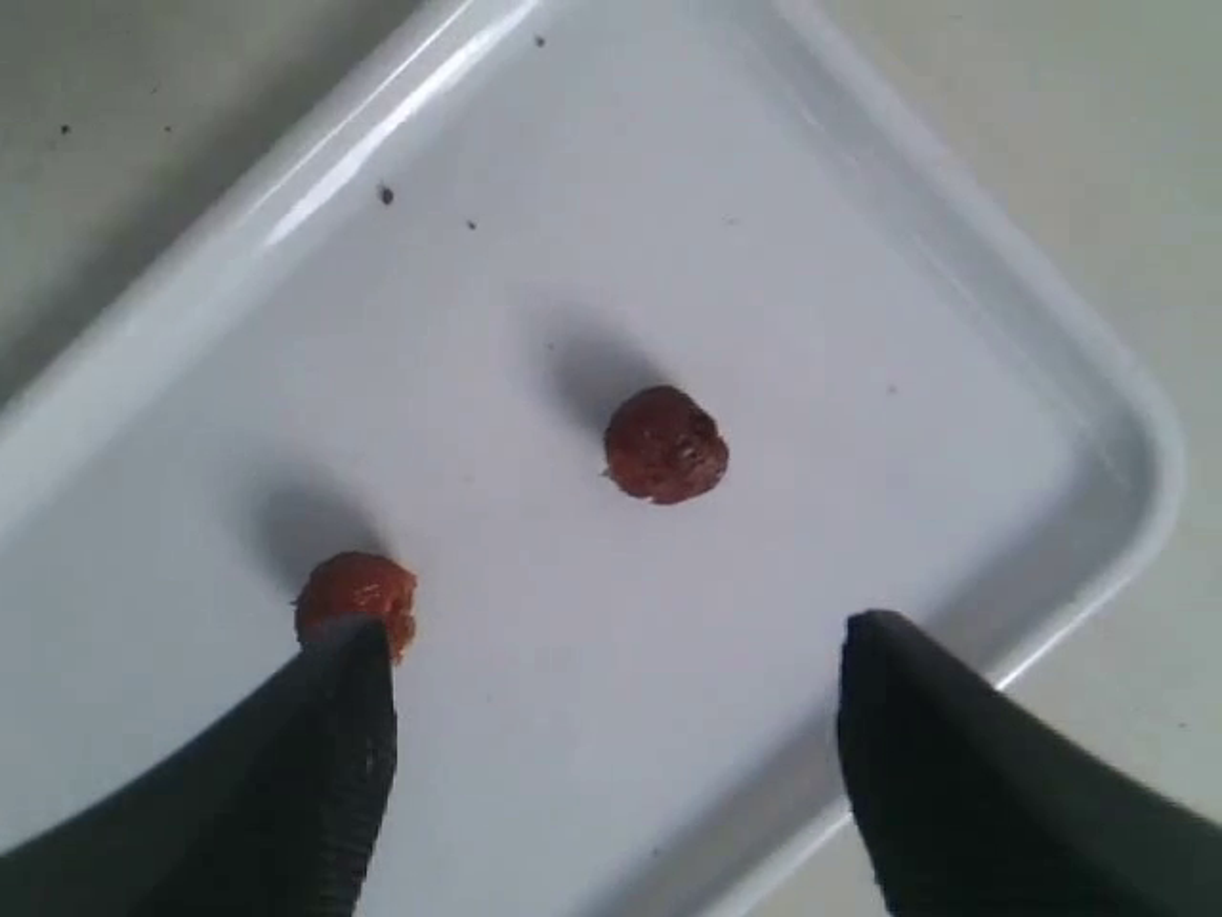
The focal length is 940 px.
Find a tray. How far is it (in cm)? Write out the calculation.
Pixel: (646, 191)
Endpoints: (215, 208), (799, 860)
Span in the image = √((799 − 215)² + (860 − 208)²) = 875 px
True span ≈ 20.1 cm
Distance = focal length × true span / span in the image = 940 × 20.1 / 875 = 21.6 cm
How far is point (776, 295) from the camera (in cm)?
21.7
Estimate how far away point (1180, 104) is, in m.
0.21
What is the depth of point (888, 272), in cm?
21.6
